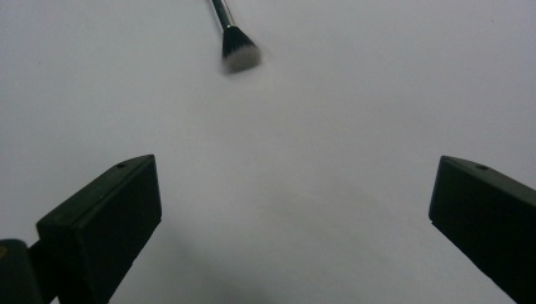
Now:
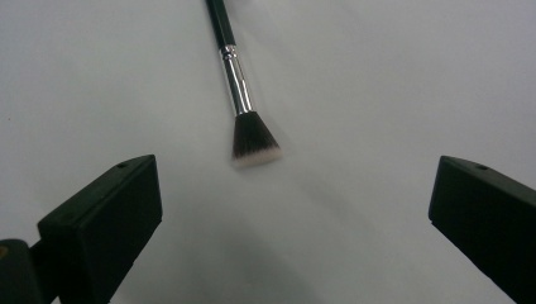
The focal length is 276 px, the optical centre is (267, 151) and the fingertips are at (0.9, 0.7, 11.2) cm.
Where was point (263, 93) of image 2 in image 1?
[244, 16]
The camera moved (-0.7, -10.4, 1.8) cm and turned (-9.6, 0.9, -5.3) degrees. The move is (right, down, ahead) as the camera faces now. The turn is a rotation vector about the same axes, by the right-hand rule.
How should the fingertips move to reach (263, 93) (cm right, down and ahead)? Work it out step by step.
Match in image 1: (244, 16)
Lens distortion: small
With the camera's turn undone = (244, 16) rotated by (9.6, -0.9, 5.3) degrees = (253, -49)
Shift in y = -49 − 93 = -142 px
Pixels from centre = -49 − 151 = -200 px
Depth = (focal length × move down − pixels from centre × move ahead) / shift = (276 × (-10.4) − (-200) × 1.8) / (-142) = (-2870.4 − (-360)) / (-142) = -2510.4 / (-142) = 17.7 cm
Right of the camera = (x − centre x) × depth / focal length = (263 − 267) × 17.7 / 276 = -0.3 cm
Down from the camera = (y − centre y) × depth / focal length = (93 − 151) × 17.7 / 276 = -3.7 cm
Offset = (right, down, depth) − fingertips = (-0.3, -3.7, 17.7) − (0.9, 0.7, 11.2) = (-1.2, -4.4, 6.5) cm
If I closed now, would that point be between the fingertips? no
